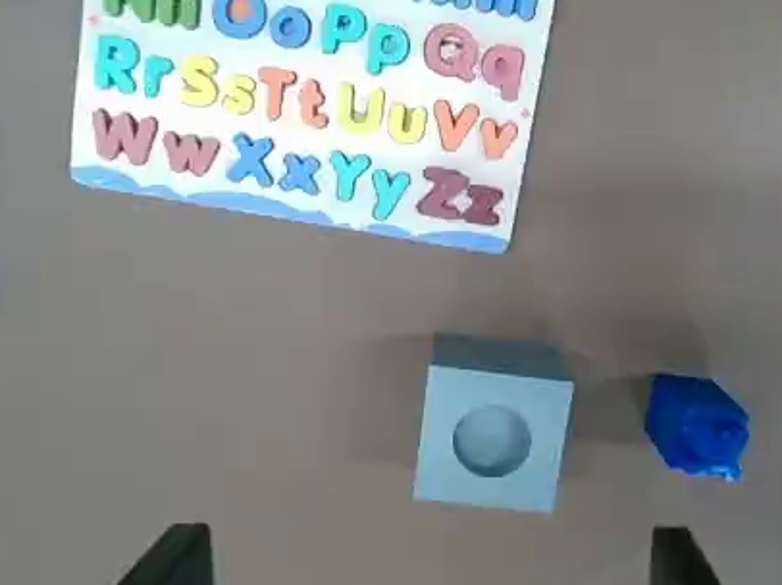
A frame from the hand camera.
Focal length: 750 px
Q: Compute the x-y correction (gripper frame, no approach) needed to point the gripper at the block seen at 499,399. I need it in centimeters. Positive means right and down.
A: (1.8, 5.3)
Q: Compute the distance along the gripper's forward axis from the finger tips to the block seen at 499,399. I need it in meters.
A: 0.304
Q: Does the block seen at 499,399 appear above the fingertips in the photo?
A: yes
